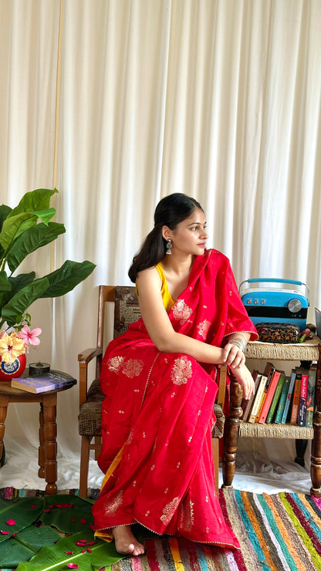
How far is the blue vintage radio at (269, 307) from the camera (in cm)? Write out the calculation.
Edge pixels: (242, 301), (309, 301)
True size ≈ 32.8 cm
Size in the image = 309 - 242 = 67 px
Focal length ≈ 540 px
Distance = focal length * true size / size in the image = 540 * 32.8 / 67 = 264.4 cm
